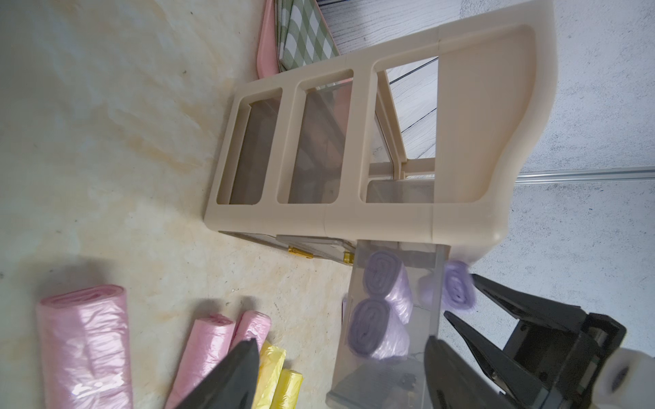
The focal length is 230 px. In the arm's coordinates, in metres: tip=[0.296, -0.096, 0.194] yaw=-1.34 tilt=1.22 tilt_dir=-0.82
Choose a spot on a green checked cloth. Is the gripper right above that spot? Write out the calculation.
Green checked cloth: pixel (304, 31)
Where the gripper would land: (125, 297)
Error right in the picture ≈ 0.225 m
Error up in the picture ≈ 0.326 m
Picture right, in the arm's axes = (cos(yaw), sin(yaw)) = (cos(-1.34), sin(-1.34)) = (0.229, -0.973)
Picture up, in the arm's axes = (-sin(yaw), cos(yaw)) = (0.973, 0.229)
Move = error right × picture right + error up × picture up = 0.225 × (0.229, -0.973) + 0.326 × (0.973, 0.229) = (0.369, -0.144) m
Target = tip + move = (0.296, -0.096) + (0.369, -0.144) = (0.665, -0.240) m
Length of the move = √(0.369² + (-0.144)²) = 0.396 m
Lined up (within 0.02 m)? 0.396 ≥ 0.02, so no
